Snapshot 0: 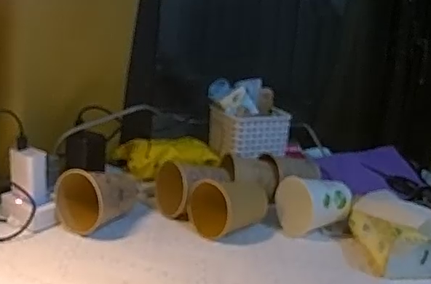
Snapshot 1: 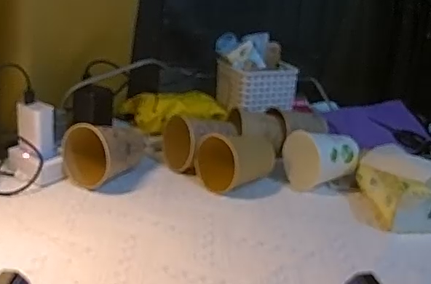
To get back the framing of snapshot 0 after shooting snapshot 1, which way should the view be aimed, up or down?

up

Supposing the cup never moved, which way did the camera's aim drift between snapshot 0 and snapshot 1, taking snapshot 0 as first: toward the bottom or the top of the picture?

the bottom

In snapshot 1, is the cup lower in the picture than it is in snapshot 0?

no

